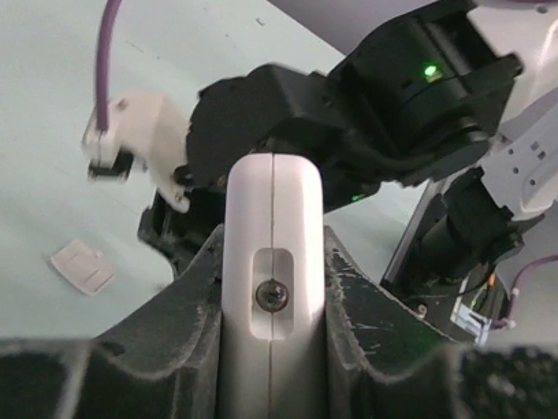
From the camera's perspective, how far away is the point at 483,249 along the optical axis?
587 mm

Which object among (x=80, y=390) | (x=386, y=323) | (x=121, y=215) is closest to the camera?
(x=80, y=390)

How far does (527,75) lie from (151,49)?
0.51m

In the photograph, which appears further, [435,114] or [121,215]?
[121,215]

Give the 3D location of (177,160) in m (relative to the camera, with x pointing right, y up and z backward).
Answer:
(-0.062, 0.030, -0.358)

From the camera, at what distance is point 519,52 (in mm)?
302

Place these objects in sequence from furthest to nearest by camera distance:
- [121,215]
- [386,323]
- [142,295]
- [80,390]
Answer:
[121,215], [142,295], [386,323], [80,390]

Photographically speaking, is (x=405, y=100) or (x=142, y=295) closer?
(x=405, y=100)

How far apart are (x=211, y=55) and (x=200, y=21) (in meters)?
0.07

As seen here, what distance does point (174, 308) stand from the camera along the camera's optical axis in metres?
0.09

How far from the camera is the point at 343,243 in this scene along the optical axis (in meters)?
0.65

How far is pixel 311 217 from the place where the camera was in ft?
0.33

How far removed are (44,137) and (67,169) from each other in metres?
0.04

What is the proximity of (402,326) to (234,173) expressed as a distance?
0.04m

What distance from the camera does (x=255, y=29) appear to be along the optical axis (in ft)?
2.64

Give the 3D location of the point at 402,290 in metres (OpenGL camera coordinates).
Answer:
(0.132, -0.086, -0.636)

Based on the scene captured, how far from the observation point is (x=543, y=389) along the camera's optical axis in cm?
3.3

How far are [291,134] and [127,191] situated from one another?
0.33m

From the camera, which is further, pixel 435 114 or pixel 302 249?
pixel 435 114

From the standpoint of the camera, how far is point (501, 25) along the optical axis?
30.7cm

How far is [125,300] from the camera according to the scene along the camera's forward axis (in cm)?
51.6

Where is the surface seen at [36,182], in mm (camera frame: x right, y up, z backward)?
(-225, 25, -545)

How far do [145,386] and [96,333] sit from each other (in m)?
0.48
